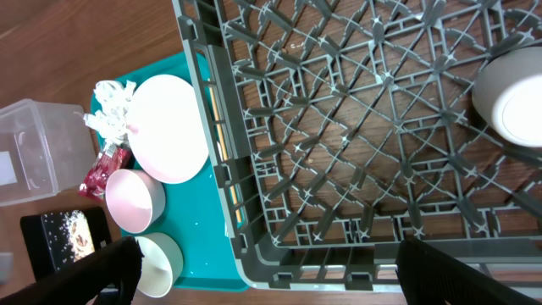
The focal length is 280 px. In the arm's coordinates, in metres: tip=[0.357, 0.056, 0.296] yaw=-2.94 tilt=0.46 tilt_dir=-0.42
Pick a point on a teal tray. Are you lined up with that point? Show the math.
Teal tray: pixel (190, 220)
Where the gripper would land: (353, 144)
Offset right in the image ≈ -0.277 m
Offset up in the image ≈ -0.157 m
Image right, in the arm's axes = (cos(yaw), sin(yaw)) = (cos(-2.94), sin(-2.94)) = (-0.980, -0.200)
Image up, in the arm's axes = (-sin(yaw), cos(yaw)) = (0.200, -0.980)
Move = offset right × image right + offset up × image up = -0.277 × (-0.980, -0.200) + (-0.157) × (0.200, -0.980) = (0.240, 0.209) m
New position = tip + move = (0.357, 0.056) + (0.240, 0.209) = (0.597, 0.265) m
Distance to move = √(0.240² + 0.209²) = 0.318 m
Lined up (within 0.02 m)? 0.318 ≥ 0.02, so no
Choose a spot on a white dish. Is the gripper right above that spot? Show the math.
White dish: pixel (168, 143)
Where the gripper would land: (353, 144)
Offset right in the image ≈ -0.312 m
Offset up in the image ≈ -0.017 m
Image right, in the arm's axes = (cos(yaw), sin(yaw)) = (cos(-2.94), sin(-2.94)) = (-0.980, -0.200)
Image up, in the arm's axes = (-sin(yaw), cos(yaw)) = (0.200, -0.980)
Move = offset right × image right + offset up × image up = -0.312 × (-0.980, -0.200) + (-0.017) × (0.200, -0.980) = (0.302, 0.079) m
New position = tip + move = (0.357, 0.056) + (0.302, 0.079) = (0.659, 0.135) m
Distance to move = √(0.302² + 0.079²) = 0.312 m
Lined up (within 0.02 m)? 0.312 ≥ 0.02, so no
